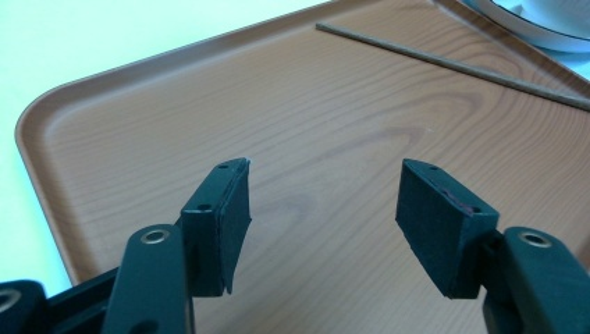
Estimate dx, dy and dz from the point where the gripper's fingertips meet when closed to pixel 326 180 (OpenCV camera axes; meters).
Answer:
(0.009, 0.000, 0.071)

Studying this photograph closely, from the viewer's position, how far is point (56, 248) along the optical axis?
0.480 feet

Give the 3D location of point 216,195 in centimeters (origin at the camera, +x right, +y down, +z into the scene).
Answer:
(-2.0, 0.7, 7.8)

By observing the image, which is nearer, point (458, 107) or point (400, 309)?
point (400, 309)

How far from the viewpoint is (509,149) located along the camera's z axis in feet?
0.715

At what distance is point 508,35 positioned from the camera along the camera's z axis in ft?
0.928

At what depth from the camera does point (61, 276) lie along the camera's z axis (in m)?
0.140

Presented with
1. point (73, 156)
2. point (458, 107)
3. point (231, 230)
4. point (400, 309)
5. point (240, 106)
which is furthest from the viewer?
point (458, 107)

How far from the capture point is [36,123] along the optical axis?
17.9 centimetres

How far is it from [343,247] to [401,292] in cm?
3.7

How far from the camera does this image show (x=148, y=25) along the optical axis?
24.3cm

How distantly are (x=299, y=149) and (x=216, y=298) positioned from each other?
99mm

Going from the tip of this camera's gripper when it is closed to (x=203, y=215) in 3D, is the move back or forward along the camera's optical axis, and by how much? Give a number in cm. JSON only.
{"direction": "back", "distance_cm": 4.3}

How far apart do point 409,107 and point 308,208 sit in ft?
0.389

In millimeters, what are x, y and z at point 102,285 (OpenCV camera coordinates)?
(-42, 26, 65)

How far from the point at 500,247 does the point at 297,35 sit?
236mm

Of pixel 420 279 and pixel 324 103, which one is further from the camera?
pixel 324 103

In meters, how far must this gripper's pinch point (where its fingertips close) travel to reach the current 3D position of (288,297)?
0.066

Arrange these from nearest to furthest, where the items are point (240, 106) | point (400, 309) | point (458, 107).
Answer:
point (400, 309)
point (240, 106)
point (458, 107)

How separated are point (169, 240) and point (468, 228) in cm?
6.9

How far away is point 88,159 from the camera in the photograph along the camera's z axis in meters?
0.173

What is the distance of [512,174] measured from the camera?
206 mm

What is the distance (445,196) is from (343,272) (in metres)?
0.092

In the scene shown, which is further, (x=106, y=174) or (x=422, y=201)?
(x=106, y=174)

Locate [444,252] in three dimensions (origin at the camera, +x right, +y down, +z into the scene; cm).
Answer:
(3.9, 2.2, 7.9)

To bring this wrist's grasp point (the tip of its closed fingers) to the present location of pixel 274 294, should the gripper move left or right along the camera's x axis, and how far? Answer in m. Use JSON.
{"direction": "left", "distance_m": 0.019}

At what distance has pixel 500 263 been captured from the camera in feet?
0.218
